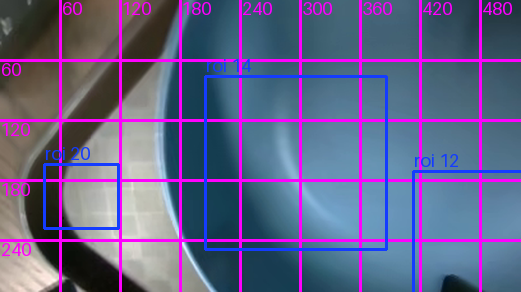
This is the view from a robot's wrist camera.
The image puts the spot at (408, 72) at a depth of 7 in.
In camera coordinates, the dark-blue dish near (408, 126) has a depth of 7 in.
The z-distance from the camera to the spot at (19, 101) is 7 in.
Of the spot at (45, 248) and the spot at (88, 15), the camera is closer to the spot at (88, 15).
